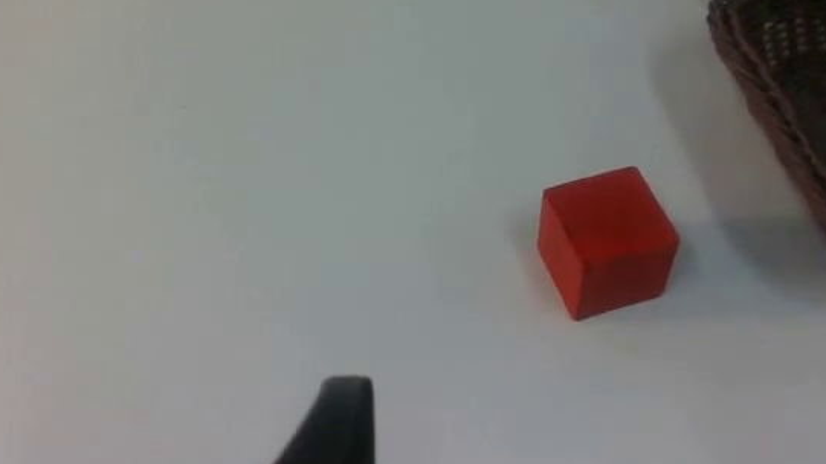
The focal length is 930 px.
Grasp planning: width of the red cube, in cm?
6.8 cm.
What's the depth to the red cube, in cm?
43.4 cm.
